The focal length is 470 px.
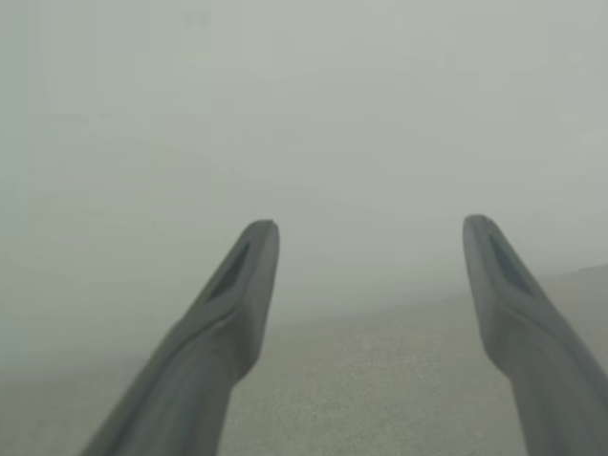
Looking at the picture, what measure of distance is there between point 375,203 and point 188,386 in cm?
50.6

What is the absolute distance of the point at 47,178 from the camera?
0.47 m

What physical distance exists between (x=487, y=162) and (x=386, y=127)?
0.16 meters

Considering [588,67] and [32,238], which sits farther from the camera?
[588,67]

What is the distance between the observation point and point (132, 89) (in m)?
0.46

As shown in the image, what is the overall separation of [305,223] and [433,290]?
0.717 feet

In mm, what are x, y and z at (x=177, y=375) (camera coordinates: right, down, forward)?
(-18, 22, 75)

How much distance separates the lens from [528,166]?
60.9 centimetres

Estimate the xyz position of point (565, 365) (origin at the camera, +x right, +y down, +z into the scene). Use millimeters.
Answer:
(37, 20, 63)

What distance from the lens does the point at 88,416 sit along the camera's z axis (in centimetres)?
34.2

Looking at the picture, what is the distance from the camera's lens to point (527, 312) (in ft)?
0.23

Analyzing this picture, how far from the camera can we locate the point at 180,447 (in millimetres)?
68

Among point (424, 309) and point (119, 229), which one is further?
point (119, 229)

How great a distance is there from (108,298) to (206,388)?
19.45 inches

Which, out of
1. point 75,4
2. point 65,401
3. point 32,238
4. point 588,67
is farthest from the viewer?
point 588,67

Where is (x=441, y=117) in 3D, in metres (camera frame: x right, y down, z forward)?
(0.165, -0.135, 0.545)

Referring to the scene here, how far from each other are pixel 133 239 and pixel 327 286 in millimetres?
223

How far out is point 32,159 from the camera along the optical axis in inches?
18.27

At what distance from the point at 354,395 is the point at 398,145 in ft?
1.01

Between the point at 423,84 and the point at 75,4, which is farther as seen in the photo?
the point at 423,84

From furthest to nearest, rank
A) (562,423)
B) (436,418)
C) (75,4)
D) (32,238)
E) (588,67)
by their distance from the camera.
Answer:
1. (588,67)
2. (32,238)
3. (75,4)
4. (436,418)
5. (562,423)

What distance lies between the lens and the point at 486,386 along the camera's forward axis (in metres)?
0.34

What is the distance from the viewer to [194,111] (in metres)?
0.48
